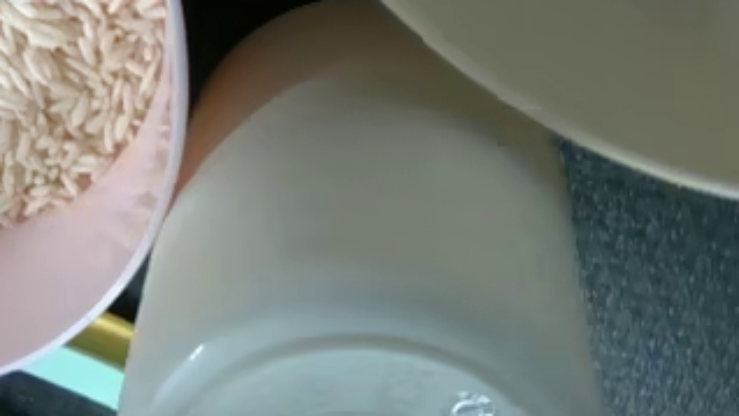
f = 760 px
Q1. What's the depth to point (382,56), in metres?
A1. I'd estimate 0.11 metres.

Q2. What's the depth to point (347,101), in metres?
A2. I'd estimate 0.10 metres.

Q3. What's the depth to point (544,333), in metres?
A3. I'd estimate 0.08 metres.

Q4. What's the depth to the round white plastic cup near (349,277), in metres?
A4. I'd estimate 0.08 metres.

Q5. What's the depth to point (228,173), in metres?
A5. I'd estimate 0.10 metres.

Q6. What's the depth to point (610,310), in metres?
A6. I'd estimate 0.17 metres.

